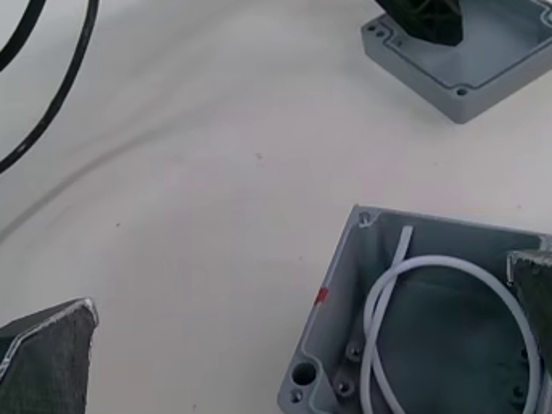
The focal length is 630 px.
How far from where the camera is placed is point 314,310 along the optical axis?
0.182 m

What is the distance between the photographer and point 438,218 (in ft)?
0.637

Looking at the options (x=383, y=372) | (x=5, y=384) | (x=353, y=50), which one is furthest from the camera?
(x=353, y=50)

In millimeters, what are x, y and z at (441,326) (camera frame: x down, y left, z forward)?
(41, -56, 212)

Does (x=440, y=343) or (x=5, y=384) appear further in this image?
(x=440, y=343)

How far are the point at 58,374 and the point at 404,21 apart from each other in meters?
0.261

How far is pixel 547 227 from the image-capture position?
0.247 m

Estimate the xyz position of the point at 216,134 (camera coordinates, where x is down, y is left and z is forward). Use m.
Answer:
(-0.036, 0.030, 0.323)

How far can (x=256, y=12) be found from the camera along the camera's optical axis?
0.389 m

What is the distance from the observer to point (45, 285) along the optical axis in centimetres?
28.0

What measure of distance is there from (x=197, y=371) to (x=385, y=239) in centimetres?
8.8

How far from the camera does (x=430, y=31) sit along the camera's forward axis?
1.000 feet

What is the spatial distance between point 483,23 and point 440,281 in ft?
0.538

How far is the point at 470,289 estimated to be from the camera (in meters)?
0.214

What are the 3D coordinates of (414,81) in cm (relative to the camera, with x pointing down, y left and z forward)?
(-5.9, -6.7, 30.8)

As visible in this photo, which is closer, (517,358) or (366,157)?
(517,358)

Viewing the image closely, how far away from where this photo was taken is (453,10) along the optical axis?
29.8cm

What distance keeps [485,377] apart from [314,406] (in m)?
0.065

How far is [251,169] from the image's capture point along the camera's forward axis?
301 millimetres

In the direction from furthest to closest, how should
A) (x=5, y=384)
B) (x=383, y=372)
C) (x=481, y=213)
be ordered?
(x=481, y=213)
(x=383, y=372)
(x=5, y=384)

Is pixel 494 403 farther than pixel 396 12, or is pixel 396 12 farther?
pixel 396 12

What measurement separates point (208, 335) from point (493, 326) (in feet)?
0.347

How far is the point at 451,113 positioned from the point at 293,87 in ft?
0.277
